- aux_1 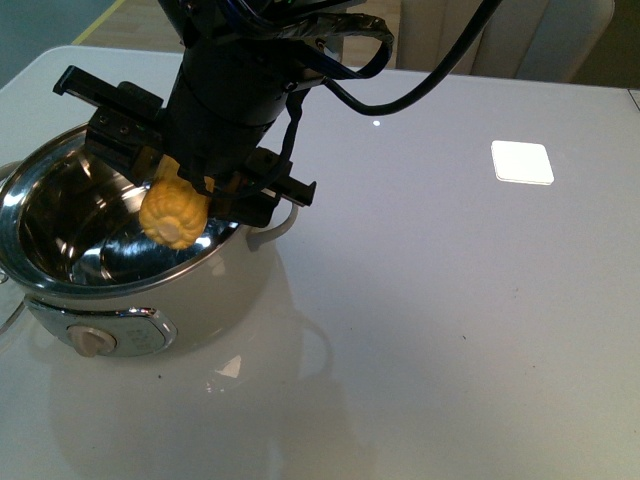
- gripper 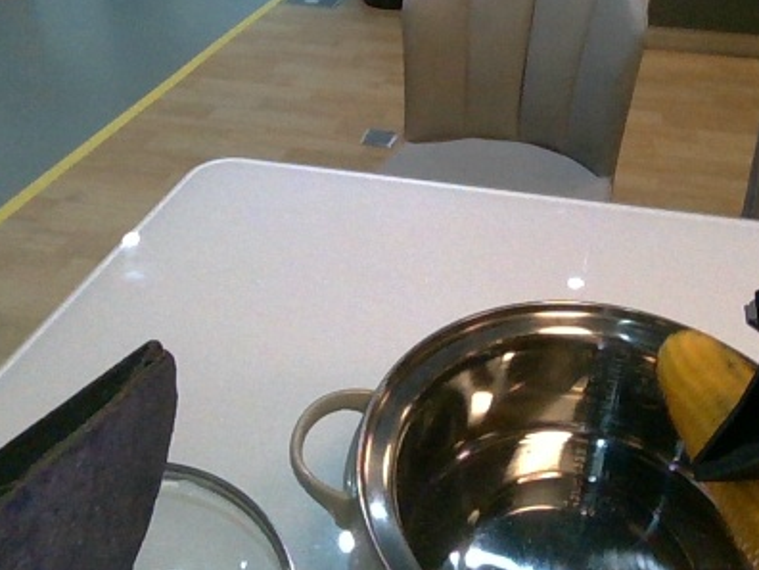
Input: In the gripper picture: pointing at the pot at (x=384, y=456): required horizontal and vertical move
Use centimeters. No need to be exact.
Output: left 3 cm, then down 21 cm
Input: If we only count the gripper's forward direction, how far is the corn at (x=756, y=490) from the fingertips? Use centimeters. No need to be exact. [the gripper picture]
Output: 12 cm
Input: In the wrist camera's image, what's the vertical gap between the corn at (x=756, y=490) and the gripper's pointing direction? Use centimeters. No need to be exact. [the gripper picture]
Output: down 16 cm
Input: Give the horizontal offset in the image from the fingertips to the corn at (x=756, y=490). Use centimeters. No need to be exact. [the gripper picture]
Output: right 12 cm
